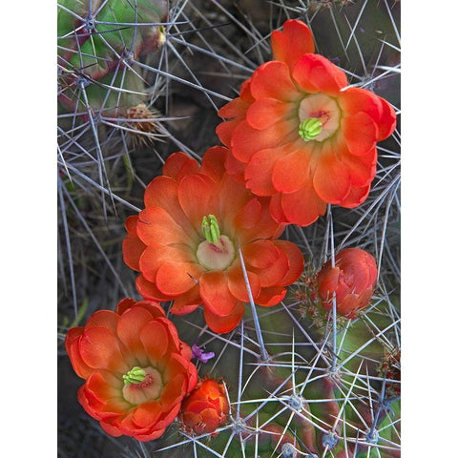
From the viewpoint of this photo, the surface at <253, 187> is 13 inches away.
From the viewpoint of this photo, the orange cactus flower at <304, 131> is 13 inches away.
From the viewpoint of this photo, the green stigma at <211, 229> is 13 inches away.
